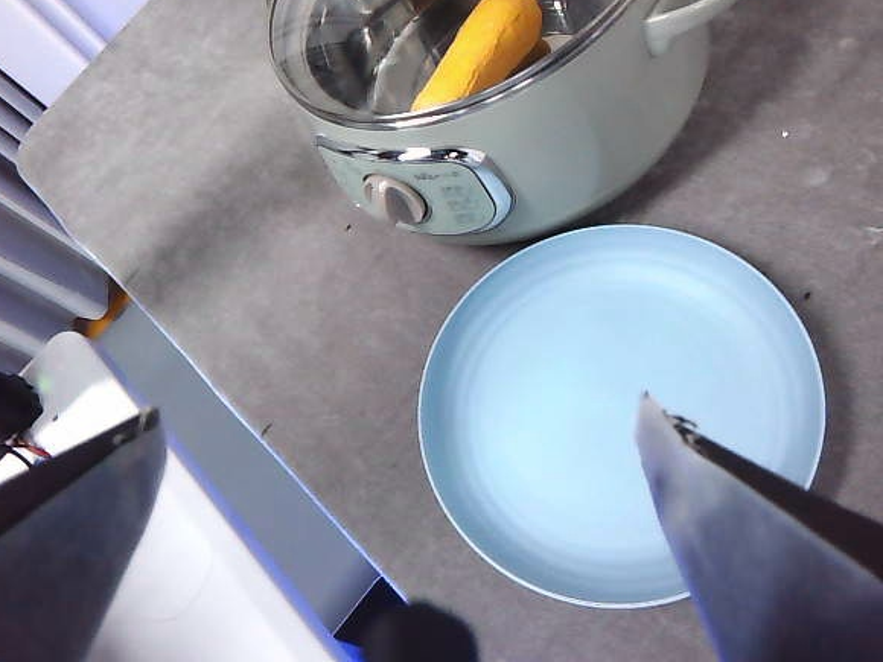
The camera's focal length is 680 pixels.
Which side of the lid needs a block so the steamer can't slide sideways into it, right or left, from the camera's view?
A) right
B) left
A
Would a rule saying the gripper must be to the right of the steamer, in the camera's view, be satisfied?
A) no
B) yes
A
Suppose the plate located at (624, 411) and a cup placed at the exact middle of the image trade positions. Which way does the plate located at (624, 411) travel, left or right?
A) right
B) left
B
